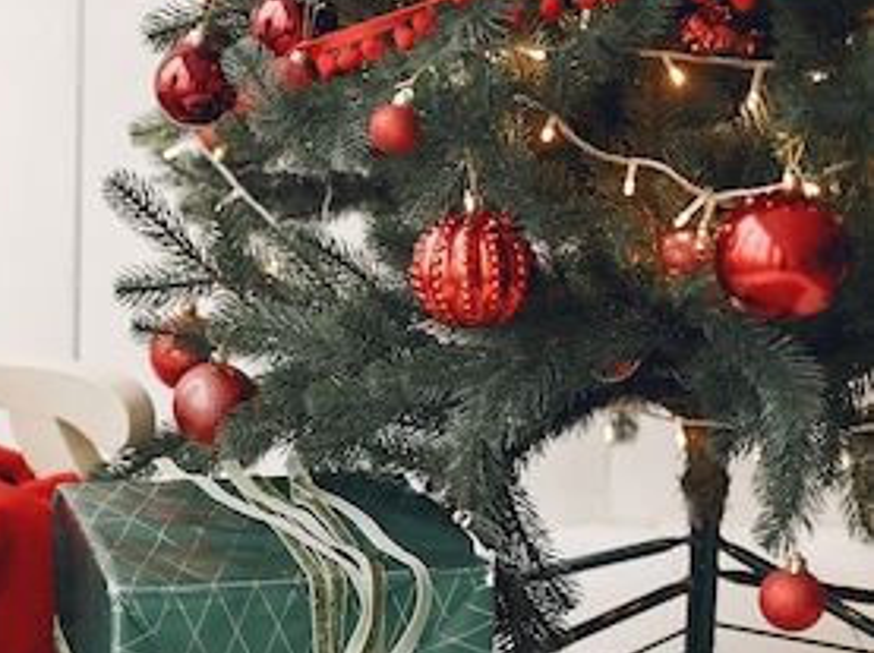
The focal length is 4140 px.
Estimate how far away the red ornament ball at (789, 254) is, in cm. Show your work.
Endpoints: (714, 254), (847, 254)
True size ≈ 9.2 cm
Apparent size = 847 − 714 = 133 px
Depth = focal length × true size ÷ apparent size = 4140 × 9.2 ÷ 133 = 286.4 cm
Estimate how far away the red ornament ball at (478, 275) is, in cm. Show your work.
Endpoints: (407, 268), (532, 268)
True size ≈ 9.0 cm
Apparent size = 532 − 407 = 125 px
Depth = focal length × true size ÷ apparent size = 4140 × 9.0 ÷ 125 = 298.1 cm
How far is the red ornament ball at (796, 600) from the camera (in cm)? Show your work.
Endpoints: (792, 558), (792, 634)
True size ≈ 5.8 cm
Apparent size = 634 − 558 = 76 px
Depth = focal length × true size ÷ apparent size = 4140 × 5.8 ÷ 76 = 315.9 cm
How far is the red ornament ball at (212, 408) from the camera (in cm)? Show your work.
Endpoints: (234, 366), (181, 435)
True size ≈ 6.8 cm
Apparent size = √((234 − 181)² + (435 − 366)²) = 87 px
Depth = focal length × true size ÷ apparent size = 4140 × 6.8 ÷ 87 = 323.6 cm
